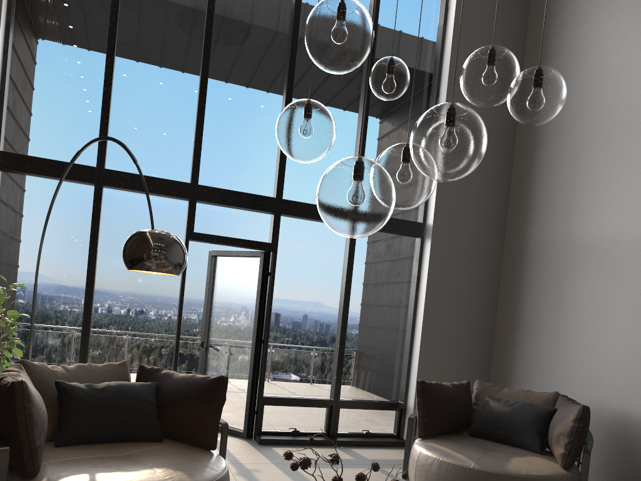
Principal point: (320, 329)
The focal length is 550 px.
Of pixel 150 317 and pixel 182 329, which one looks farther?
pixel 182 329

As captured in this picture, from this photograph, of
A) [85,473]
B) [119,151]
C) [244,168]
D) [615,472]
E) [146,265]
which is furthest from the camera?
[244,168]

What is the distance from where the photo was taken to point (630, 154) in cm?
480

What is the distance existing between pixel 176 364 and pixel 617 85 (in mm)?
4873

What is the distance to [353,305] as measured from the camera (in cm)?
607

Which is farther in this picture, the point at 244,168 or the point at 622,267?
the point at 244,168

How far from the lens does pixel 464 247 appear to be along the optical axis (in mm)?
6181

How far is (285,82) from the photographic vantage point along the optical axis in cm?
566

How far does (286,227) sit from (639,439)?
150 inches

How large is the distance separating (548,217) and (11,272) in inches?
207

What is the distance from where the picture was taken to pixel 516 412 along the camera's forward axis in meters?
4.72

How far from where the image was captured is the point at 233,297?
5974 mm

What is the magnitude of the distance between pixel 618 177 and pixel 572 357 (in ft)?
5.51

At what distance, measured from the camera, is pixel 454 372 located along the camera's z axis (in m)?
6.23

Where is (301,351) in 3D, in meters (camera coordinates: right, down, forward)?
(-0.21, 0.24, 5.91)

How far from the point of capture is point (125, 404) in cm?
356

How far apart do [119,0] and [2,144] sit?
169 cm

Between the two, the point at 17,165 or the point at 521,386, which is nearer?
the point at 17,165

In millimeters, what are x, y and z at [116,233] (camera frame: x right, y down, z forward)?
(-1947, -921, 5234)

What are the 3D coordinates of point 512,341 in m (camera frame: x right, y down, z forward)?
(2.13, 0.13, 6.06)

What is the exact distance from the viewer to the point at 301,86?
574 centimetres

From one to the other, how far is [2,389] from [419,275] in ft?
14.6

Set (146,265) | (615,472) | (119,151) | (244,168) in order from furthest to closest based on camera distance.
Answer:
(244,168) > (119,151) > (615,472) > (146,265)
